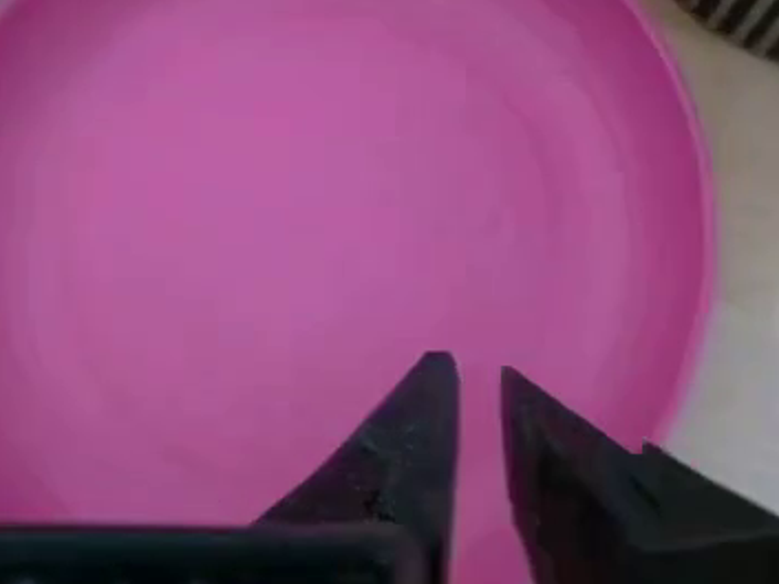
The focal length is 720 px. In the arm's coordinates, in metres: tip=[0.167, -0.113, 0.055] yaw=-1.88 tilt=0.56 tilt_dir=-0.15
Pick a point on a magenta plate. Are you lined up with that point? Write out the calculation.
Magenta plate: pixel (310, 186)
Where the gripper would land: (470, 383)
Gap right in the image ≈ -0.040 m
Gap up in the image ≈ 0.051 m
Image right, in the arm's axes = (cos(yaw), sin(yaw)) = (cos(-1.88), sin(-1.88)) = (-0.304, -0.953)
Image up, in the arm's axes = (-sin(yaw), cos(yaw)) = (0.953, -0.304)
Move = gap right · image right + gap up · image up = -0.040 · (-0.304, -0.953) + 0.051 · (0.953, -0.304) = (0.061, 0.023) m
Target = tip + move = (0.167, -0.113) + (0.061, 0.023) = (0.228, -0.090) m
Distance to move = √(0.061² + 0.023²) = 0.065 m
Lined up (within 0.02 m)? 0.065 ≥ 0.02, so no
